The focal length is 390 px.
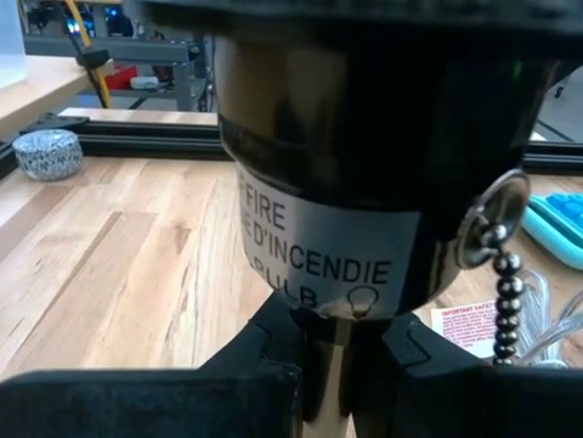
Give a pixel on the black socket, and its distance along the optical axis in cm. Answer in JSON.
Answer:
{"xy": [323, 357], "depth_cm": 7.4}

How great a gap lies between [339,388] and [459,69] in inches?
2.41

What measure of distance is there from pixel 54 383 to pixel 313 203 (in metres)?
0.037

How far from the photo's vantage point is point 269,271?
0.222ft

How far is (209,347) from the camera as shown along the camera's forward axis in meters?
0.228

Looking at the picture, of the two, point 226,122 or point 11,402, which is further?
point 226,122

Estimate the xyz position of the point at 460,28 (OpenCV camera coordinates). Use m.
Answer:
(0.018, -0.020, 0.042)

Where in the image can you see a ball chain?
(503, 286)

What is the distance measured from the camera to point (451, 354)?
0.062 meters

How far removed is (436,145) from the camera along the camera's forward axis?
0.050m

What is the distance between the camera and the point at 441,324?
0.254 metres

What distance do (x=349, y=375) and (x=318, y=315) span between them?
0.052 feet

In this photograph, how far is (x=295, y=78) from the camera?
0.049m

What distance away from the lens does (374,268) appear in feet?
0.198

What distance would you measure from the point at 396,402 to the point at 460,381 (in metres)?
0.021

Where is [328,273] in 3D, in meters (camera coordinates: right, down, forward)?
(0.006, 0.008, 0.062)

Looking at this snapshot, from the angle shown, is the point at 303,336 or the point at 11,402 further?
the point at 303,336

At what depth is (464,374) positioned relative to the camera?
0.140ft
